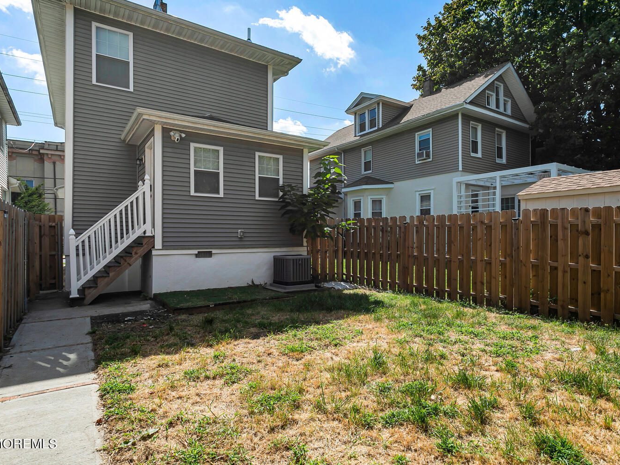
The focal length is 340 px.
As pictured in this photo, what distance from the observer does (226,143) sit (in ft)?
25.9

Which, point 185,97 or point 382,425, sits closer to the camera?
point 382,425

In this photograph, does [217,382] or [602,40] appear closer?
[217,382]

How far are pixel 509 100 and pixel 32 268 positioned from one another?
66.0ft

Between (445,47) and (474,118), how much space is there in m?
10.8

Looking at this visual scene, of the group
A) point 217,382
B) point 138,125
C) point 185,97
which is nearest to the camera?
point 217,382

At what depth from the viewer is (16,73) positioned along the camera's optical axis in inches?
680

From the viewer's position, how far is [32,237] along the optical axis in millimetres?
6929

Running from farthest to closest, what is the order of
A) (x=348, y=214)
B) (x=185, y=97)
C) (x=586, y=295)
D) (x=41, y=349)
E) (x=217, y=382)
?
(x=348, y=214), (x=185, y=97), (x=586, y=295), (x=41, y=349), (x=217, y=382)

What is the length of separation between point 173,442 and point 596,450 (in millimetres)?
2506

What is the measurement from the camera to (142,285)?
310 inches

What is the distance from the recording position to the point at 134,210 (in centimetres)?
664

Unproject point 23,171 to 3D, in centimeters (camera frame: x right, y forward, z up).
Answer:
(-2184, 2487, 462)

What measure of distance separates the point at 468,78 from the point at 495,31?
18.5 feet

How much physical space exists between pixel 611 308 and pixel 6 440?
641cm

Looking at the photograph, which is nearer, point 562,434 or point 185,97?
point 562,434

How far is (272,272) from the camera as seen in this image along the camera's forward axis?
339 inches

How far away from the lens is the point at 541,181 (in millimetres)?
10029

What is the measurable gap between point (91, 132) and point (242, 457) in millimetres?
8553

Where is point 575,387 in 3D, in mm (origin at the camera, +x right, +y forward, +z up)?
(2121, 2824, -1242)

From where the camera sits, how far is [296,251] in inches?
354

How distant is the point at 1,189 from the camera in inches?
538

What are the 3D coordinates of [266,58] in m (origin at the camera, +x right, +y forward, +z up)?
(-1.35, 10.38, 5.34)
